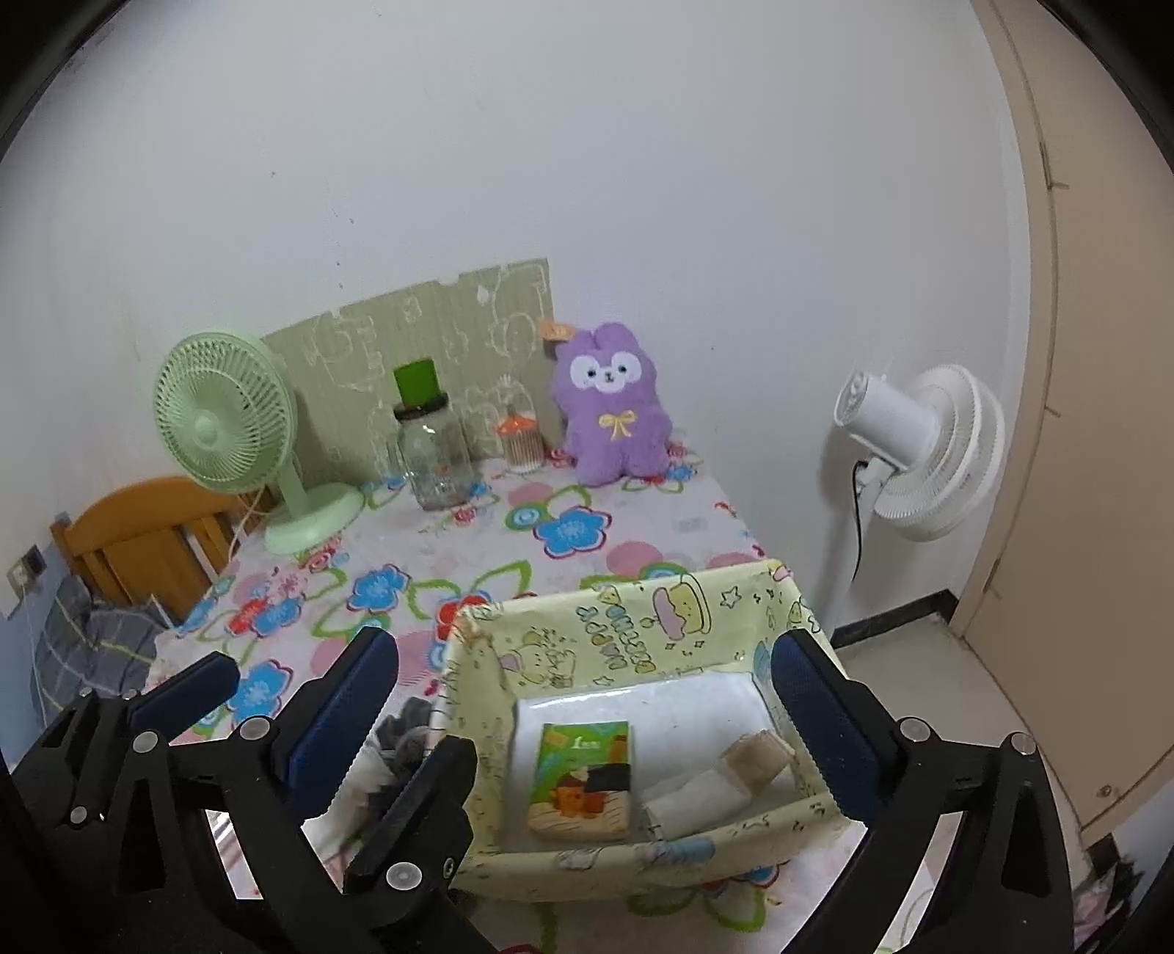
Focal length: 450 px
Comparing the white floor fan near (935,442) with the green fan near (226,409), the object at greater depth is the white floor fan.
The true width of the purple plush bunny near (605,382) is 11.9 cm.
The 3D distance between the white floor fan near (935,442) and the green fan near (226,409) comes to 92.3 cm.
